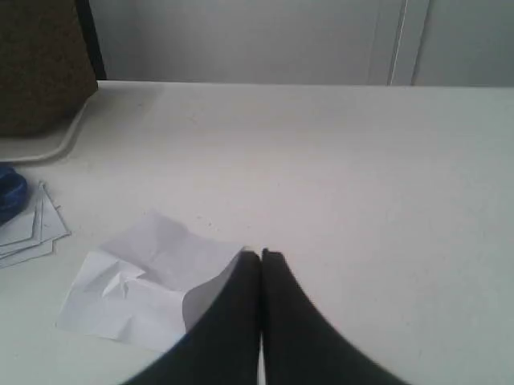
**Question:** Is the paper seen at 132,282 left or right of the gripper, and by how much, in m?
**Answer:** Approximately 0.096 meters to the left.

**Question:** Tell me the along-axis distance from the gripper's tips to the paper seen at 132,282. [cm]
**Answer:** About 15.7 centimeters.

